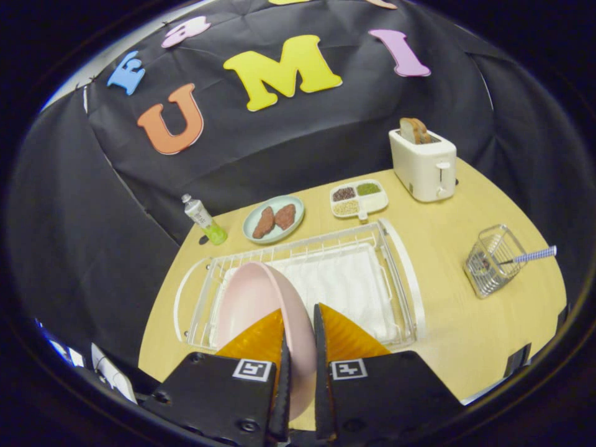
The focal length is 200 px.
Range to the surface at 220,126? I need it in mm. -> 588 mm.
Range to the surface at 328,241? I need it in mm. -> 458 mm.
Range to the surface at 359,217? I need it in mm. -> 487 mm.
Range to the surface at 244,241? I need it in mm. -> 608 mm.
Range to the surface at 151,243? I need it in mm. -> 743 mm.
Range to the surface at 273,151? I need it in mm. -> 663 mm.
